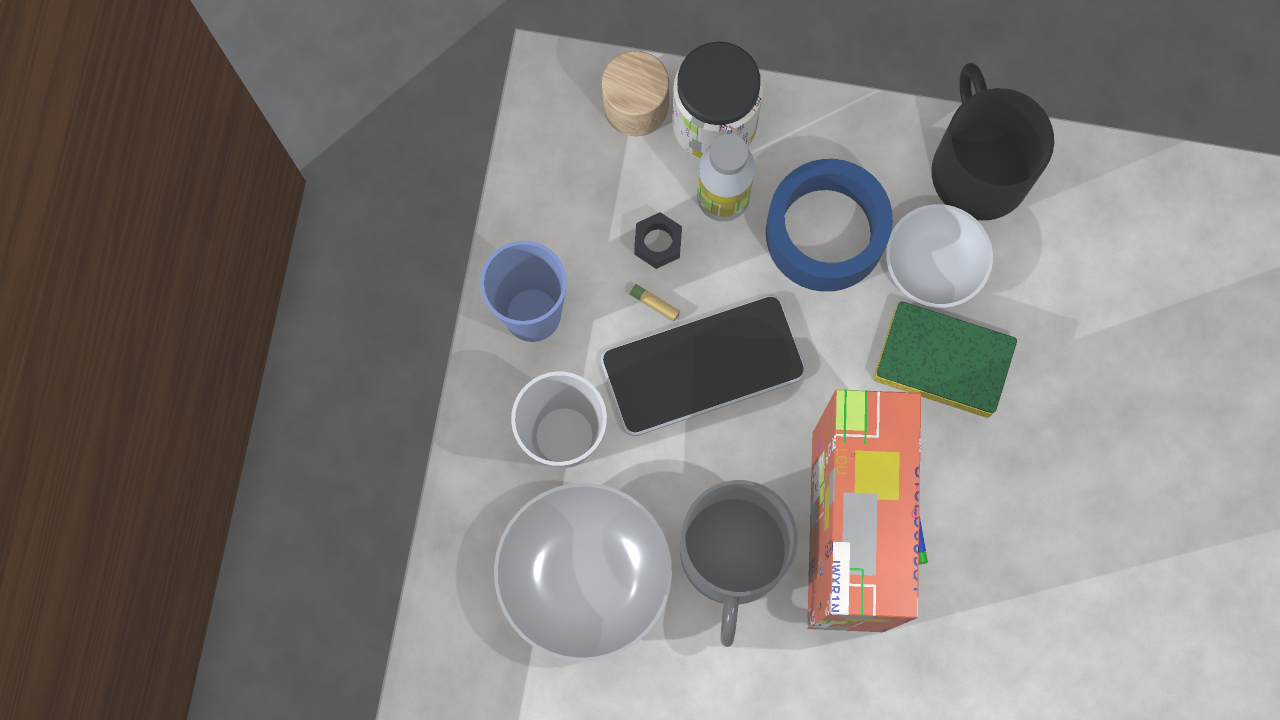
How far off is the cup at x=525, y=289 from whoever took this picture?
[a] 7.4 feet [b] 10.8 feet [c] 3.5 feet [d] 5.1 feet
Answer: d
Find the real distance, not the image one, between the mug at x=991, y=149 and the nut at x=663, y=225.
[a] 1.5 feet [b] 0.6 feet [c] 0.9 feet [d] 0.4 feet
Answer: c
Can you estimate how far the point at x=663, y=260 is from the cup at x=525, y=289?
[a] 0.7 feet [b] 1.4 feet [c] 0.4 feet [d] 2.7 feet
Answer: c
Not the pixel distance, the real one: how far is the point at x=745, y=570 from the point at x=815, y=152?
[a] 4.5 feet [b] 2.3 feet [c] 1.2 feet
Answer: c
What is the depth value of the nut at x=663, y=225?
[a] 8.3 feet [b] 5.1 feet [c] 13.5 feet [d] 22.0 feet
Answer: b
